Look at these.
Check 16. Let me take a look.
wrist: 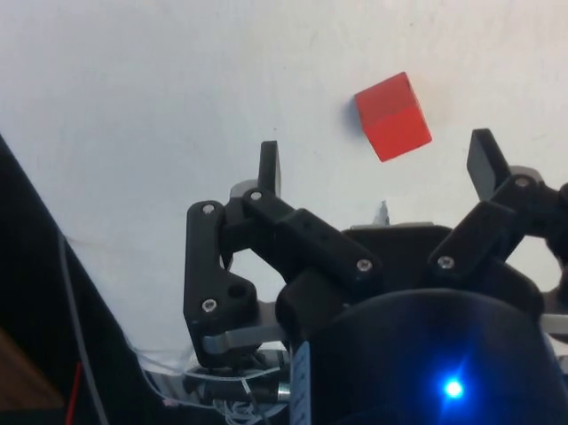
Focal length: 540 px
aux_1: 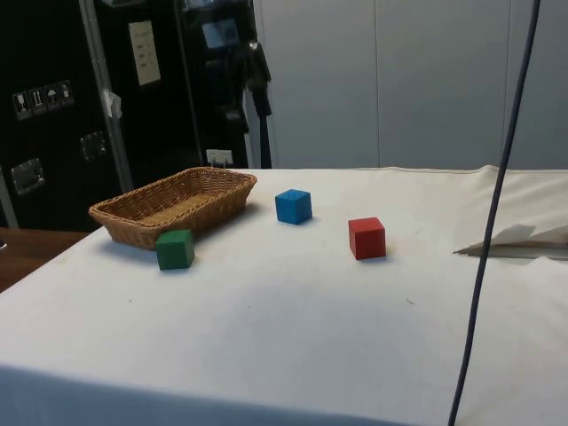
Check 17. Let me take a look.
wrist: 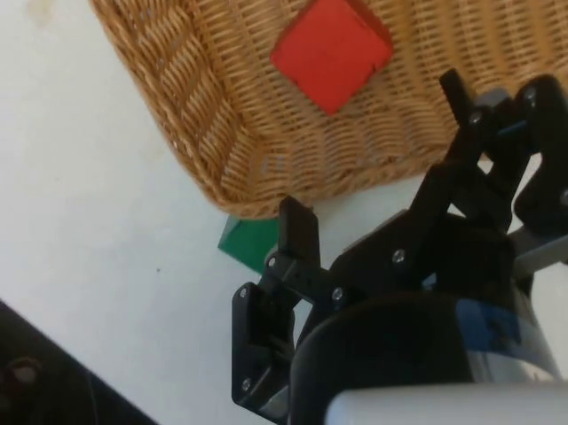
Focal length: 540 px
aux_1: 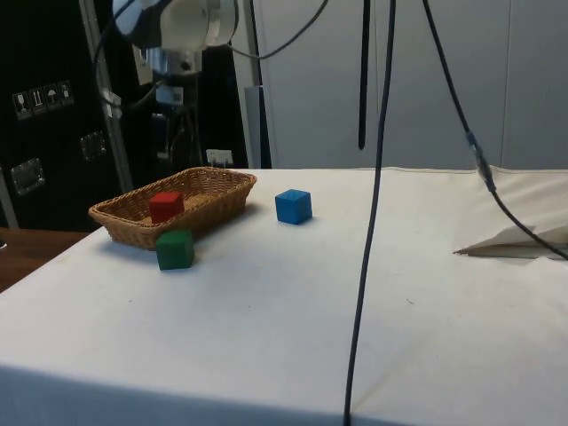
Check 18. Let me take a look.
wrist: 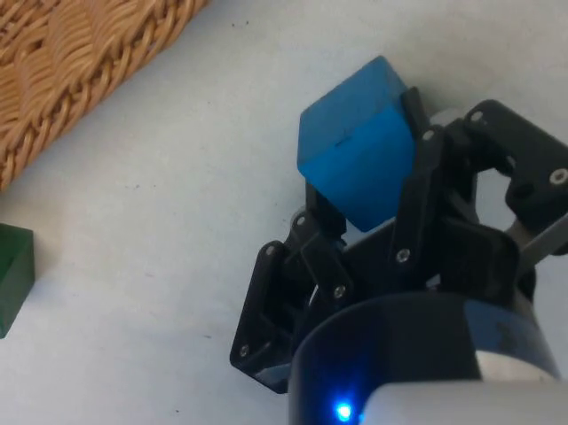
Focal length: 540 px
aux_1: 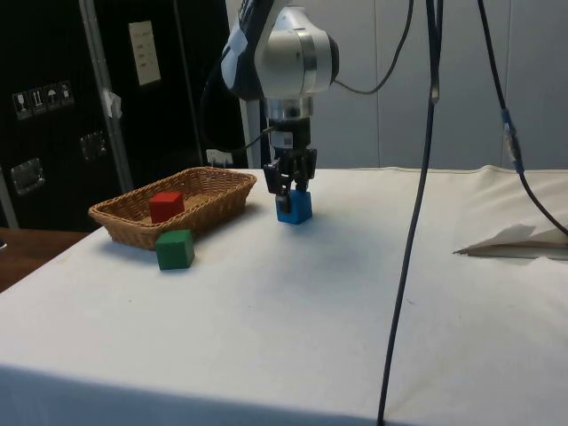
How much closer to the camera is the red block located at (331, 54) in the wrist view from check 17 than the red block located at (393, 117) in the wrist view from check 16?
171 mm.
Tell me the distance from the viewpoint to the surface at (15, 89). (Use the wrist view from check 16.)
480 mm.
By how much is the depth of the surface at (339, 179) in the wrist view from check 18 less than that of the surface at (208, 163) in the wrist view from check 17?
120 mm.
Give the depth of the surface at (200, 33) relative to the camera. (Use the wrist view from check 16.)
449 mm.
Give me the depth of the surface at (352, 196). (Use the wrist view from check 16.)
604 mm.
